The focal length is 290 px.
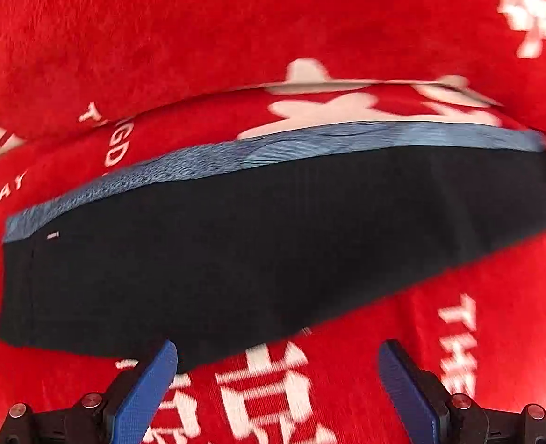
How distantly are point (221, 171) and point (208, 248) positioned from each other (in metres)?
0.076

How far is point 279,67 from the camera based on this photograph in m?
0.267

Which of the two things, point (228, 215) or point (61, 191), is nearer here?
point (228, 215)

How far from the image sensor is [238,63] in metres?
0.260

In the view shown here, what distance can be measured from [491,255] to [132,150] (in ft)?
1.348

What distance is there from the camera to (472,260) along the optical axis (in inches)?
8.92

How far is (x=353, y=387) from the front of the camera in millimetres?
209

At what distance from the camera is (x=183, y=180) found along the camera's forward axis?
26.0 cm

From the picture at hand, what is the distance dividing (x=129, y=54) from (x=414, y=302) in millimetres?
365

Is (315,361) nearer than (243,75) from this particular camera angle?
Yes

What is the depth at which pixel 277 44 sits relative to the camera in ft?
0.789

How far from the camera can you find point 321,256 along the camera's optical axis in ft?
0.762

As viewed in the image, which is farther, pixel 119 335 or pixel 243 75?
pixel 243 75

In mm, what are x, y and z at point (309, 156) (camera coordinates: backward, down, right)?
(-270, -63, 34)

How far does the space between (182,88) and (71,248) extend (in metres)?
0.207

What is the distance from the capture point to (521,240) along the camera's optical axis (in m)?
0.234

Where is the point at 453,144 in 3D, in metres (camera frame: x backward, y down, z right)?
(-0.273, -0.094, 0.200)

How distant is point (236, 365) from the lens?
22.1 centimetres

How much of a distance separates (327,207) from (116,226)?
0.197 metres

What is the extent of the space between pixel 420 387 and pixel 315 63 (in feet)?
0.944

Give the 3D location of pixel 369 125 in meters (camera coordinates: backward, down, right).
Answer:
(-0.278, -0.102, 0.098)
